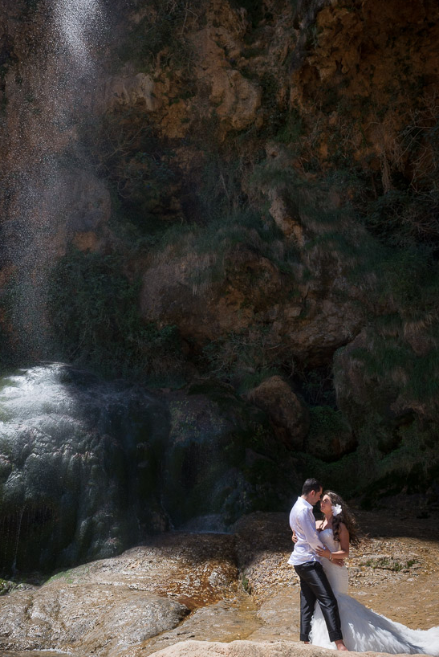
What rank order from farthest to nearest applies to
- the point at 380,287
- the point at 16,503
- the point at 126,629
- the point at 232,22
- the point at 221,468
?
the point at 232,22 → the point at 380,287 → the point at 221,468 → the point at 16,503 → the point at 126,629

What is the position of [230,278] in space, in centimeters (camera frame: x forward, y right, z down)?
(1202, 25, -111)

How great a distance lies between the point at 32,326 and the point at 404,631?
10.5 meters

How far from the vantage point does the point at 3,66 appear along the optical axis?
14.0 m

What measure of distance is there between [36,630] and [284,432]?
5.87 metres

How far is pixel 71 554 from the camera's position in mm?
7798

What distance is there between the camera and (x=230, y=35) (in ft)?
45.1

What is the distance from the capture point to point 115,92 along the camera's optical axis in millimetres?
14174

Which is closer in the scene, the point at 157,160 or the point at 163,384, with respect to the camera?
the point at 163,384

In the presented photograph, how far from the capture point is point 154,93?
45.9 feet

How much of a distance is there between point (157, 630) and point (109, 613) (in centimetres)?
72

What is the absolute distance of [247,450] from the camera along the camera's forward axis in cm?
942

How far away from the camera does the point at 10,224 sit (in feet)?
43.1

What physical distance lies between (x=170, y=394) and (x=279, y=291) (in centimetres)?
345

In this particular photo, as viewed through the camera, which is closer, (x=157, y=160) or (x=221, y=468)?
(x=221, y=468)

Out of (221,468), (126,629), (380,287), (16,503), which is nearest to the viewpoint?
(126,629)

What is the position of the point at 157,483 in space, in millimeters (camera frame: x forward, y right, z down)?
(9043, -1017, 2546)

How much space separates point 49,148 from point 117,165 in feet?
5.84

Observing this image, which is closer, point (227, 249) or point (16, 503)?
point (16, 503)

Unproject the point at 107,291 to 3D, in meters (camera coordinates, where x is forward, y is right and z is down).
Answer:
(12.79, -2.64, -0.88)

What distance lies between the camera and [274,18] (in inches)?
537

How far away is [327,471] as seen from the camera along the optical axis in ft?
33.3

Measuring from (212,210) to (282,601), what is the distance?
10288 mm
